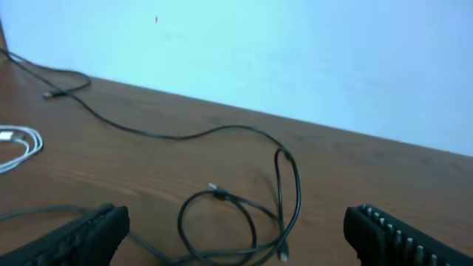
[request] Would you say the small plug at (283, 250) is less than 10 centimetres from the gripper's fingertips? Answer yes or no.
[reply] No
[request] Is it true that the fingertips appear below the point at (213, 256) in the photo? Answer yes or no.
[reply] No
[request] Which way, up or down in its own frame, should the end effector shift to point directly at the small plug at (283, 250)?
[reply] Down
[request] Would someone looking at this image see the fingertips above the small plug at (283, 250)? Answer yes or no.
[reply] Yes
